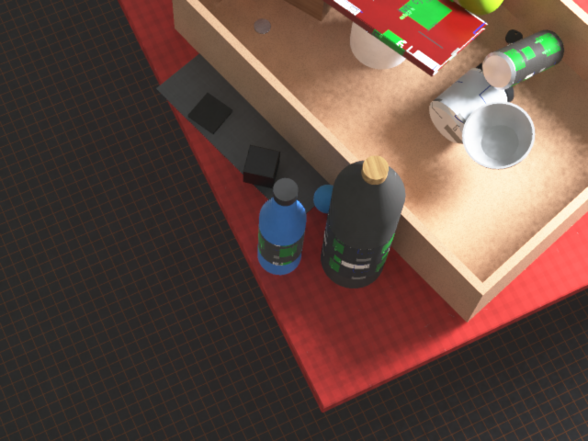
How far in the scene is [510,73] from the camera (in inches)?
68.81

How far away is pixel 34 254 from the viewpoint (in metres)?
2.47

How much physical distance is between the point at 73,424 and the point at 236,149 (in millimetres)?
773

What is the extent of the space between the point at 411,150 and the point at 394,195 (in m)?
0.32

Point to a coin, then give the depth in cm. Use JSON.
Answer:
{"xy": [262, 26], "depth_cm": 190.2}

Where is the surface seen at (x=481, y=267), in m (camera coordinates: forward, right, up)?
(1.783, 0.257, -0.065)

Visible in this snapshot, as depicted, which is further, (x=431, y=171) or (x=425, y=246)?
(x=431, y=171)

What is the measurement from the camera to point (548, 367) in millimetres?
2435

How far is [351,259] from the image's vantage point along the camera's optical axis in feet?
5.45

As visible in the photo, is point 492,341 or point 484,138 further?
point 492,341

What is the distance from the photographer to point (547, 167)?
6.043 ft

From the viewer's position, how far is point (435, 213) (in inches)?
71.24

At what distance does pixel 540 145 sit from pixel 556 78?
11.2 cm

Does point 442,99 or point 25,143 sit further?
point 25,143

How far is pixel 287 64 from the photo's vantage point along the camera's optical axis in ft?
6.18

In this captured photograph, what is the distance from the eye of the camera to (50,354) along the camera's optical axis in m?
2.40

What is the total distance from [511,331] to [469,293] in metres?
0.81

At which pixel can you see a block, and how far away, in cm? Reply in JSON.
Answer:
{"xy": [261, 166], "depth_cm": 178.1}

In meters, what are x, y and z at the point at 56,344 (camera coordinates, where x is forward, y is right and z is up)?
(2.411, -0.439, -0.228)
